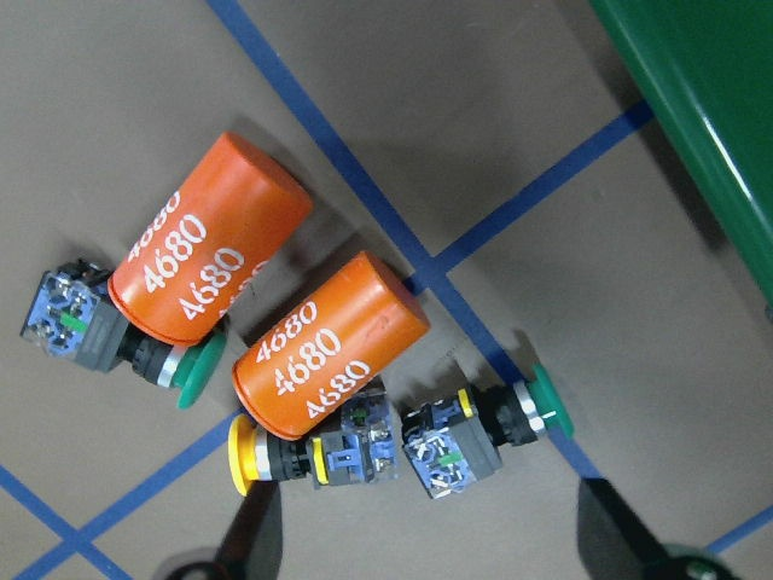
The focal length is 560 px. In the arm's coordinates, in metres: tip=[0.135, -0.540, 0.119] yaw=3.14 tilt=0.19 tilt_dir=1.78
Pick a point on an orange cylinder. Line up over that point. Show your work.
Orange cylinder: pixel (237, 208)
Where the gripper would land: (404, 337)
Error right in the image: about -0.066 m
Error up in the image: about 0.072 m
Image right, in the arm's axes = (cos(yaw), sin(yaw)) = (cos(3.14), sin(3.14)) = (-1.000, 0.002)
Image up, in the arm's axes = (-sin(yaw), cos(yaw)) = (-0.002, -1.000)
Move = error right * image right + error up * image up = -0.066 * (-1.000, 0.002) + 0.072 * (-0.002, -1.000) = (0.066, -0.072) m
Goal = tip + move = (0.135, -0.540) + (0.066, -0.072) = (0.201, -0.612) m
Distance to move = sqrt(0.066^2 + (-0.072)^2) = 0.098 m
Lined up to begin with (within 0.02 m)? 0.098 >= 0.02, so no
